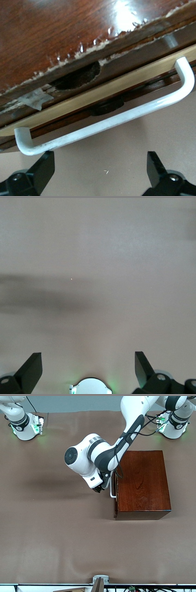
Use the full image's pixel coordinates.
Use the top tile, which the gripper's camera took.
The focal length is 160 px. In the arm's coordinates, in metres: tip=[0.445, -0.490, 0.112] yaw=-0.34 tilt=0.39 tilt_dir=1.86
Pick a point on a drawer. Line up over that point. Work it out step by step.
Drawer: pixel (100, 93)
Where the gripper would land: (121, 149)
Gap right in the picture: about 0.015 m (measured in the arm's xy plane; from this camera angle, the point appears left of the landing spot)
Gap up in the picture: about 0.058 m
Picture right, in the arm's axes = (cos(yaw), sin(yaw)) = (cos(-0.34), sin(-0.34)) = (0.943, -0.333)
Picture up, in the arm's axes = (-sin(yaw), cos(yaw)) = (0.333, 0.943)
Move = gap right * picture right + gap up * picture up = 0.015 * (0.943, -0.333) + 0.058 * (0.333, 0.943) = (0.033, 0.050) m
Target = tip + move = (0.445, -0.490) + (0.033, 0.050) = (0.478, -0.440) m
Length of the move = sqrt(0.033^2 + 0.050^2) = 0.060 m
Lined up to begin with (within 0.02 m)? 0.060 >= 0.02, so no
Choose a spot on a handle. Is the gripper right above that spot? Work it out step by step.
Handle: pixel (113, 122)
Where the gripper would land: (121, 149)
Gap right in the picture: about 0.025 m (measured in the arm's xy plane; from this camera angle, the point appears left of the landing spot)
Gap up in the picture: about 0.033 m
Picture right, in the arm's axes = (cos(yaw), sin(yaw)) = (cos(-0.34), sin(-0.34)) = (0.943, -0.333)
Picture up, in the arm's axes = (-sin(yaw), cos(yaw)) = (0.333, 0.943)
Move = gap right * picture right + gap up * picture up = 0.025 * (0.943, -0.333) + 0.033 * (0.333, 0.943) = (0.035, 0.023) m
Target = tip + move = (0.445, -0.490) + (0.035, 0.023) = (0.480, -0.467) m
Length of the move = sqrt(0.035^2 + 0.023^2) = 0.042 m
Lined up (within 0.02 m)? 0.042 >= 0.02, so no
